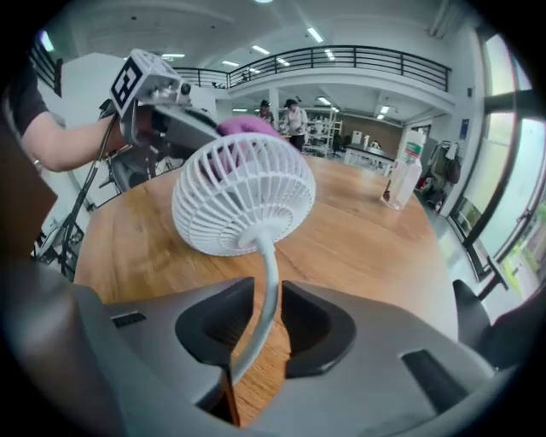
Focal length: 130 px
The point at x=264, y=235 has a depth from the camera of 115 mm.
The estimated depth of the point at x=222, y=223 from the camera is 106 mm.
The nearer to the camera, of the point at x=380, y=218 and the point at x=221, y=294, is the point at x=221, y=294.
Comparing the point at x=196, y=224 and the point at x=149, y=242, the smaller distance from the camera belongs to the point at x=196, y=224.
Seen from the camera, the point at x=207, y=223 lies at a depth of 104 mm.
